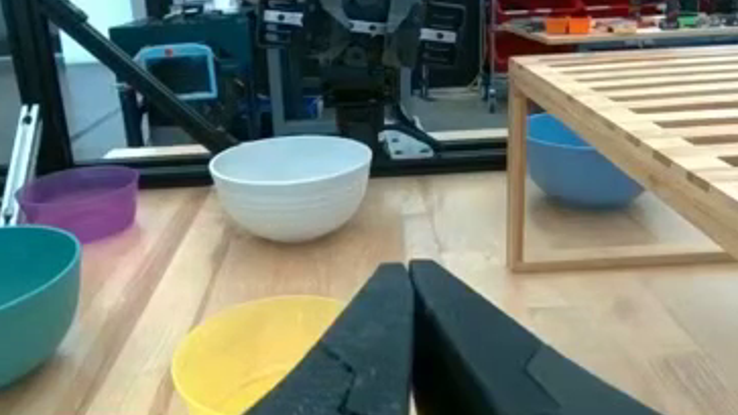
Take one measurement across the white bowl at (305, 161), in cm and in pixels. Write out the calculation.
Physical span ≈ 13.0 cm
Opposite edges: (216, 189), (364, 189)
Apparent span = 364 - 216 = 148 px
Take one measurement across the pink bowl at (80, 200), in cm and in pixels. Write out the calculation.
Physical span ≈ 11.0 cm
Opposite edges: (20, 211), (135, 199)
Apparent span = √((135 - 20)² + (211 - 199)²) = 116 px
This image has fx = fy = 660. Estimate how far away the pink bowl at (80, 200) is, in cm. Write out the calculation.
Distance from the camera = focal length × physical span / apparent span = 660 × 11.0 / 116 = 62.6 cm
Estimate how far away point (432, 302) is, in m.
0.087
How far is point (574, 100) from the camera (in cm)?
34.8
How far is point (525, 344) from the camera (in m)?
0.074
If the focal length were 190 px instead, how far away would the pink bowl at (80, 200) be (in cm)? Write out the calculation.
Distance from the camera = focal length × physical span / apparent span = 190 × 11.0 / 116 = 18.0 cm
